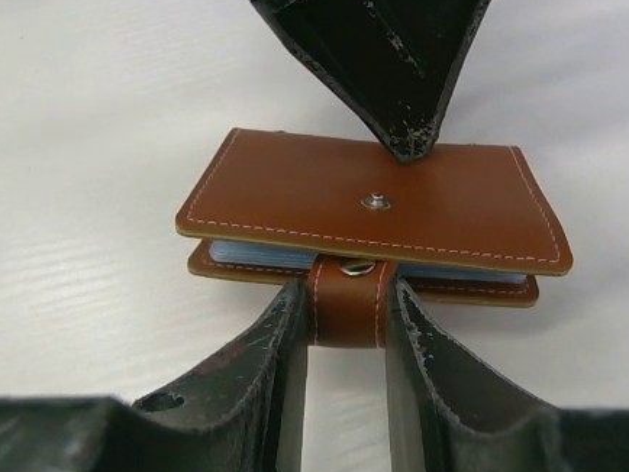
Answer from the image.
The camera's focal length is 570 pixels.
Point (302, 378) and point (394, 145): which one is nearer to the camera?
point (302, 378)

please estimate depth for point (196, 274)
(in meters) Just the number.
0.174

Judging by depth only, is point (516, 217) nearer to the viewer than point (623, 249)? Answer yes or no.
Yes.

